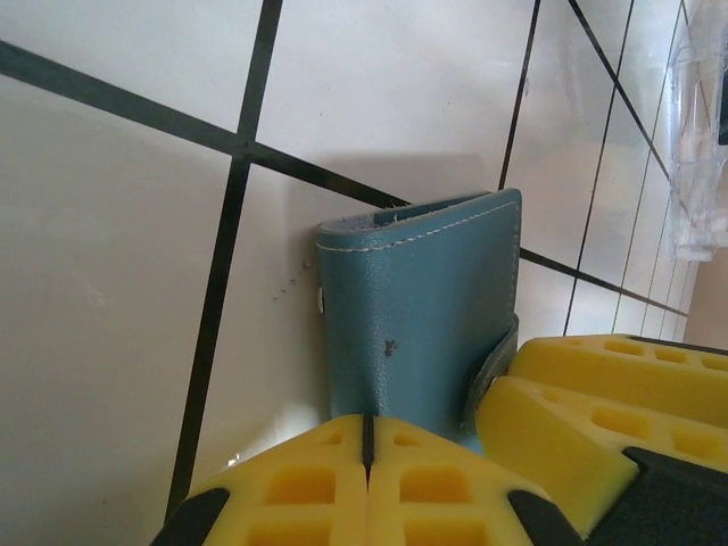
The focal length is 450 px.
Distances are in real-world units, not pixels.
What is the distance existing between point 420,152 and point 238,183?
5.6 centimetres

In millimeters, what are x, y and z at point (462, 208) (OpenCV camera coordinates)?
(23, -15, 103)

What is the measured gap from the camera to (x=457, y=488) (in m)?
0.070

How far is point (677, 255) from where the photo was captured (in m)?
0.431

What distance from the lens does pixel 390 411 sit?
95mm

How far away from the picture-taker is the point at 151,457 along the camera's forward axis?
0.255 ft

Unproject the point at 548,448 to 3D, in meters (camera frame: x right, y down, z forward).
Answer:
(0.038, 0.035, 0.090)

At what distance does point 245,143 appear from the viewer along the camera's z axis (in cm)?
8.1

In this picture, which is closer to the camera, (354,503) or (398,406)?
(354,503)

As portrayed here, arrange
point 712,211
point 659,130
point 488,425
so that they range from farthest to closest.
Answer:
point 712,211, point 659,130, point 488,425

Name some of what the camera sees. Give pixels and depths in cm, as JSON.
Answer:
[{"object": "teal card holder", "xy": [423, 305], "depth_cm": 9.7}]

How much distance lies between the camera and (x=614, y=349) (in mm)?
132

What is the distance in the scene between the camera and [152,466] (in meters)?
0.078

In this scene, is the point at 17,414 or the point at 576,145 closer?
the point at 17,414

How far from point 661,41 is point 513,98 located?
0.205 m

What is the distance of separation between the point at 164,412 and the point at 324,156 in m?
0.058

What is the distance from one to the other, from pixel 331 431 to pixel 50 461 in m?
0.044

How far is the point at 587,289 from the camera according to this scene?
246mm
